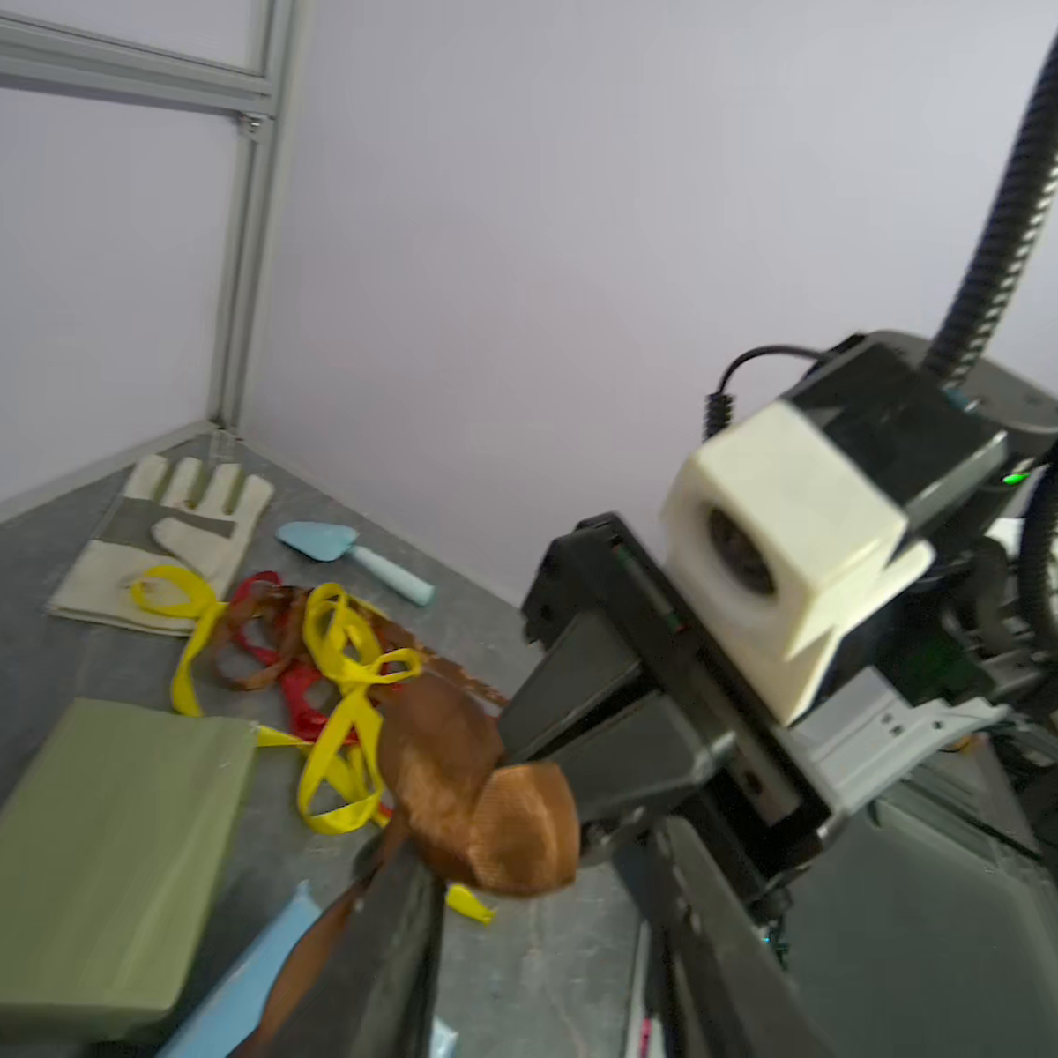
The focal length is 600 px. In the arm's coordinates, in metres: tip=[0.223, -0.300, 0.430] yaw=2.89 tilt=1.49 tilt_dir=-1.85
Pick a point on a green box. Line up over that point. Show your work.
Green box: at (53, 949)
Spot straight below the gripper: below the picture
Offset right in the picture: about -0.150 m
Offset up in the picture: about 0.106 m
Picture right, in the arm's axes = (cos(yaw), sin(yaw)) = (cos(2.89), sin(2.89)) = (-0.969, 0.249)
Picture up, in the arm's axes = (-sin(yaw), cos(yaw)) = (-0.249, -0.969)
Move = offset right * picture right + offset up * picture up = -0.150 * (-0.969, 0.249) + 0.106 * (-0.249, -0.969) = (0.119, -0.140) m
Goal = tip + move = (0.223, -0.300) + (0.119, -0.140) = (0.342, -0.440) m
Distance to move = sqrt(0.119^2 + (-0.140)^2) = 0.184 m
Lined up before the move (within 0.02 m)? 0.184 >= 0.02, so no
